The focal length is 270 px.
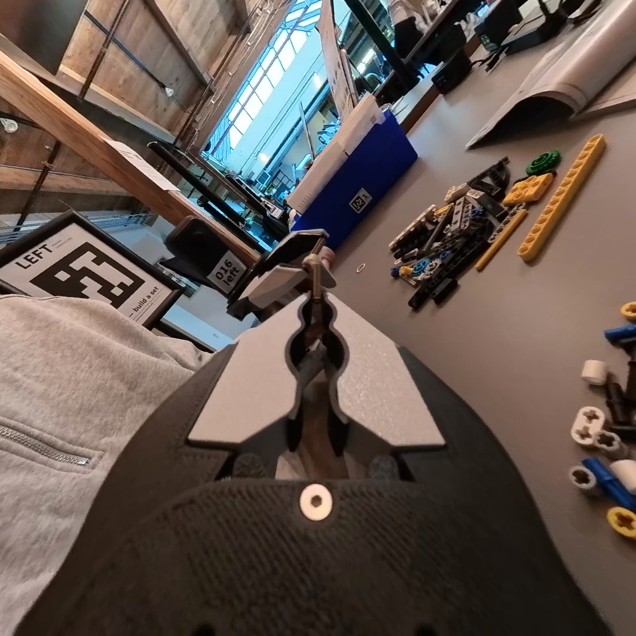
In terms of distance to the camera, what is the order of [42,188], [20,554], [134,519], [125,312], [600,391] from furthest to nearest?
[42,188], [125,312], [20,554], [600,391], [134,519]

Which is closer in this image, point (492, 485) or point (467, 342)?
point (492, 485)

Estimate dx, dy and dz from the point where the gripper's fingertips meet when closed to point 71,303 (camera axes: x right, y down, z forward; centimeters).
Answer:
(-30.0, -0.4, 17.2)

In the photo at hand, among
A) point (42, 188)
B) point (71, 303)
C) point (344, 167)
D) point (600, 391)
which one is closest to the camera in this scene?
point (600, 391)

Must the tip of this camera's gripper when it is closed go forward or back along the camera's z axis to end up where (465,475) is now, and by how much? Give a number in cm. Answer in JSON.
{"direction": "back", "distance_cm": 9.5}

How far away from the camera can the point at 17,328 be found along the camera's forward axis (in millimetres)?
261

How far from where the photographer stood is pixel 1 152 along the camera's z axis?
279.9 centimetres

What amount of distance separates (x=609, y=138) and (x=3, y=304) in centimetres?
54.4

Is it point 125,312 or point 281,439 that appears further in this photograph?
point 125,312

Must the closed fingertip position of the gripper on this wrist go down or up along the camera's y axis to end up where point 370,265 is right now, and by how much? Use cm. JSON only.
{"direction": "up", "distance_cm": 6.0}

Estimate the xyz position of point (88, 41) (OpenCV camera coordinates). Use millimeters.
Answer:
(-2453, -2956, 2854)

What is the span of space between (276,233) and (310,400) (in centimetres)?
173.7

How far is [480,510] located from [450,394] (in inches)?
1.18

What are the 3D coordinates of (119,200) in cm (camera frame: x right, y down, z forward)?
(-342.9, -203.7, 461.5)

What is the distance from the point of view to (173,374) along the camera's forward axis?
11.58 inches

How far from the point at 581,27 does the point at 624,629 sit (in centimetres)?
52.9

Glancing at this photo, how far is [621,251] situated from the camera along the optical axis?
134 millimetres

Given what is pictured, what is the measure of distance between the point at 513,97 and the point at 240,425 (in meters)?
0.485

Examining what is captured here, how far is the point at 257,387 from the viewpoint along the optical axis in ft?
0.256

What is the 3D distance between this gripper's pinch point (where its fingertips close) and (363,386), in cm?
8.3

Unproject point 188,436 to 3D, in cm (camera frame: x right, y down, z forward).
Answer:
(-3.2, 2.9, 6.5)

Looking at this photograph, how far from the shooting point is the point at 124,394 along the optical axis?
0.845 ft

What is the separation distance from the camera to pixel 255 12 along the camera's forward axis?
464.5 cm

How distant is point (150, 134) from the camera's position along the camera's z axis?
4509mm

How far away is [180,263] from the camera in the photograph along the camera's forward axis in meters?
1.173

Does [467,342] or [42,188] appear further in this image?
[42,188]

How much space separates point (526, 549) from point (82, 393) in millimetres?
316
